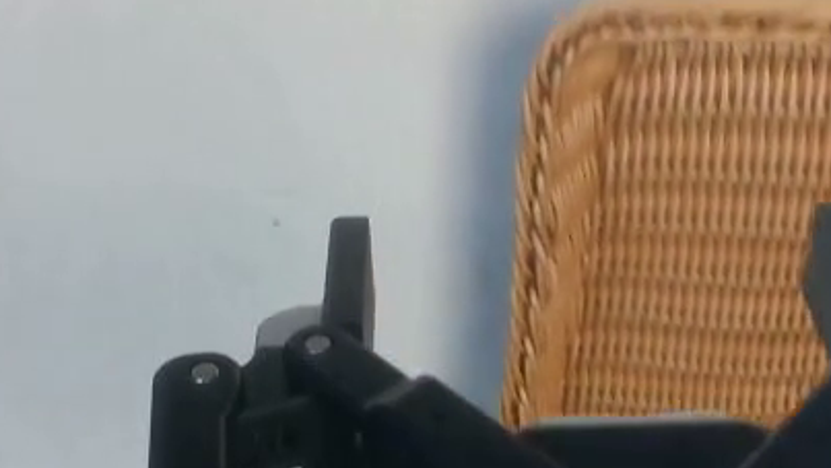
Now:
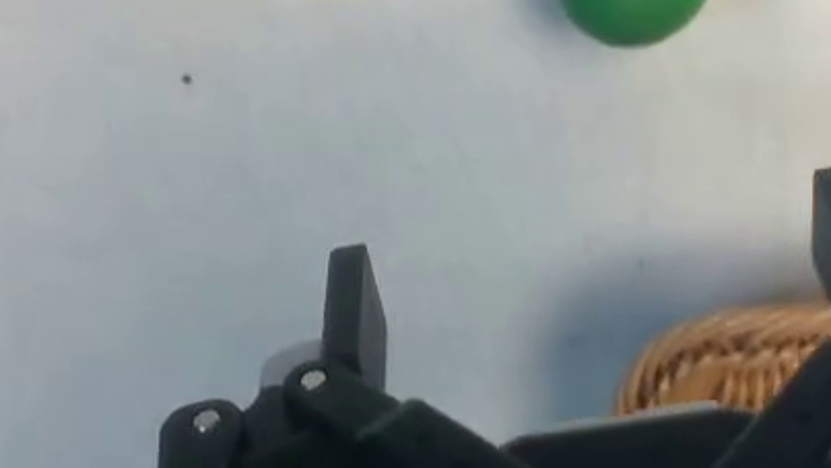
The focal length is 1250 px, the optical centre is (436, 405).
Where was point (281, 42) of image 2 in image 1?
out of view
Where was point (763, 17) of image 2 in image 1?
out of view
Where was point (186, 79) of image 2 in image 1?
out of view
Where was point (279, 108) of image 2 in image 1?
out of view
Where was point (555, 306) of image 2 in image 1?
[483, 12]
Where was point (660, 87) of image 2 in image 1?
out of view
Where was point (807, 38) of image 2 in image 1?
out of view
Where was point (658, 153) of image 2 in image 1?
out of view
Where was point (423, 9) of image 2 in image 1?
out of view
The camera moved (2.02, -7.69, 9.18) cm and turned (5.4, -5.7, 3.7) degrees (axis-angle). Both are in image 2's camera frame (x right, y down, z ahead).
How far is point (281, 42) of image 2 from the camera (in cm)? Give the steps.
Same point in image 1: out of view, so can't triangulate
Depth by eye ≈ 36.4 cm
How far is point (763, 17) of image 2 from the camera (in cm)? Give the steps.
Same point in image 1: out of view, so can't triangulate
Depth by eye ≈ 35.0 cm
